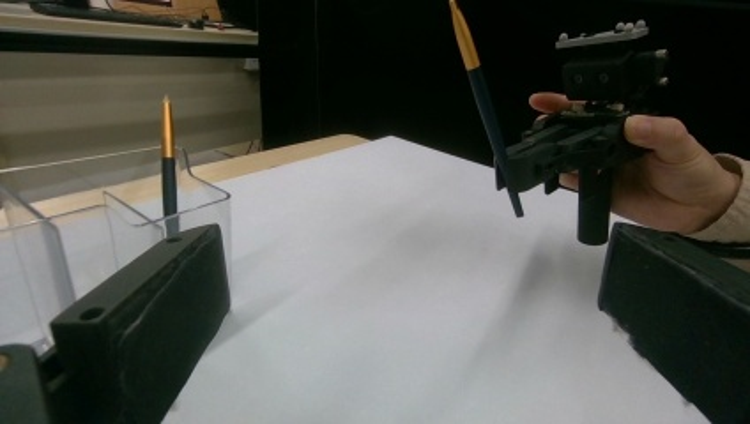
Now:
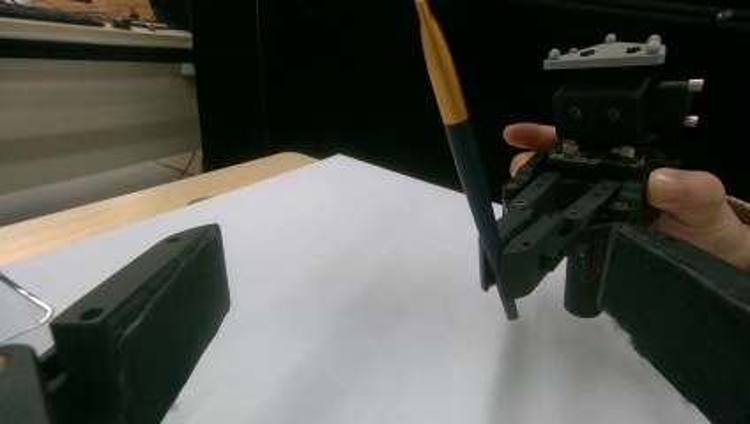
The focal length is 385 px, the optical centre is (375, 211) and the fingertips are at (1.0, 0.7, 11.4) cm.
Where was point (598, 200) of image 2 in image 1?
[586, 135]
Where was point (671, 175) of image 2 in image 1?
[643, 119]
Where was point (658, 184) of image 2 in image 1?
[632, 125]
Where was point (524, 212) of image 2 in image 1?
[530, 143]
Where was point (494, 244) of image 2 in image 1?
[502, 157]
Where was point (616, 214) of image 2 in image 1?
[596, 143]
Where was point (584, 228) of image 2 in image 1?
[571, 152]
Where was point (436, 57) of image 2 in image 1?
[460, 30]
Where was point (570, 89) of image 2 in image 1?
[574, 61]
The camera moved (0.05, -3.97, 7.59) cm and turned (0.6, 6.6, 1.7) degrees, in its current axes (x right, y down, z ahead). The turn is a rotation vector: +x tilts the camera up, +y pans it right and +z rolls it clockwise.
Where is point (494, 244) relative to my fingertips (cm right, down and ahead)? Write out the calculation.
In image 1: (502, 157)
Lens distortion: small
With the camera's turn undone = (502, 157) rotated by (-0.6, -6.6, -1.7) degrees = (453, 160)
Parallax in y = 160 - 244 = -84 px
Pixels from centre = 160 - 211 = -51 px
Depth = (focal length * move down - pixels from centre * move ahead) / parallax = (385 * (-3.97) - (-51) * 7.59) / (-84) = (-1528.45 - (-387.09)) / (-84) = -1141.36 / (-84) = 13.6 cm
Right of the camera = (x - centre x) * depth / focal length = (494 - 375) * 13.6 / 385 = 4.2 cm
Down from the camera = (y - centre y) * depth / focal length = (244 - 211) * 13.6 / 385 = 1.2 cm
From the fingertips = (right, down, depth) - fingertips = (4.2, 1.2, 13.6) - (1.0, 0.7, 11.4) = (3.2, 0.5, 2.2) cm
Between the fingers? no
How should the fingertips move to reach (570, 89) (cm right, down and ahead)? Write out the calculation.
In image 1: (574, 61)
Lens distortion: small
With the camera's turn undone = (574, 61) rotated by (-0.6, -6.6, -1.7) degrees = (516, 68)
Parallax in x = 516 - 570 = -54 px
Pixels from centre = 516 - 375 = 141 px
Depth = (focal length * move right - pixels from centre * move ahead) / parallax = (385 * 0.05 - 141 * 7.59) / (-54) = (19.25 - 1070.19) / (-54) = -1050.94 / (-54) = 19.5 cm
Right of the camera = (x - centre x) * depth / focal length = (570 - 375) * 19.5 / 385 = 9.9 cm
Down from the camera = (y - centre y) * depth / focal length = (89 - 211) * 19.5 / 385 = -6.2 cm
From the fingertips = (right, down, depth) - fingertips = (9.9, -6.2, 19.5) - (1.0, 0.7, 11.4) = (8.9, -6.9, 8.1) cm
Between the fingers? no
